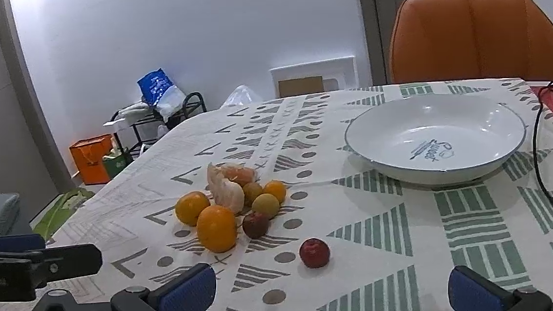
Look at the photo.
Q1. Is the stray red fruit at [316, 253] narrow enough to fit between fingers with a 50 millimetres opening? (Y/N)
A1. Y

Q2. Is the white plate at [432, 138] found to the left or right of the stray red fruit at [316, 253] in this wrist-cam image?
A2. right

Q3. To end up at the white plate at [432, 138], does the stray red fruit at [316, 253] have to move farther from the camera or closer to it?
A3. farther

Q4. To land on the stray red fruit at [316, 253], should the white plate at [432, 138] move up or down on screen?
A4. down

